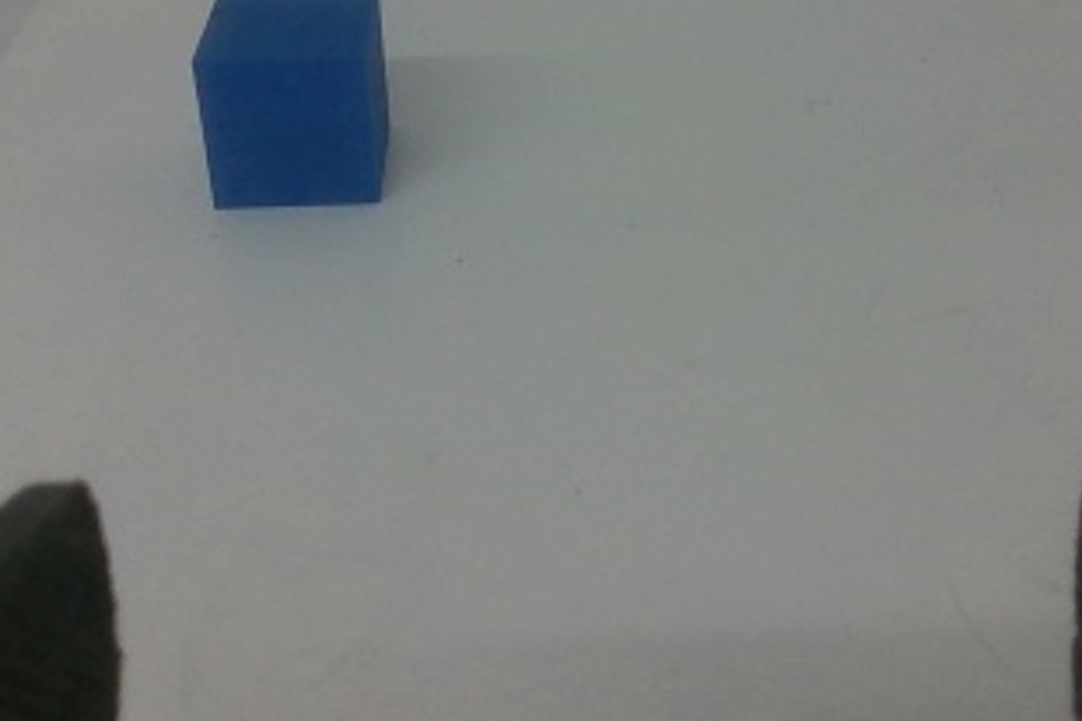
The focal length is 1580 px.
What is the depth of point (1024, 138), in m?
0.518
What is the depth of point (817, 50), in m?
0.581
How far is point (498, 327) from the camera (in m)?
0.436
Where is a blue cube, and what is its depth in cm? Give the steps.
Location: (299, 96)
Edge pixels: (198, 101), (387, 95)
Size in the image = √((387 − 198)² + (101 − 95)²) = 189 px
True size ≈ 5.6 cm
Depth = focal length × true size / size in the image = 1580 × 5.6 / 189 = 46.8 cm
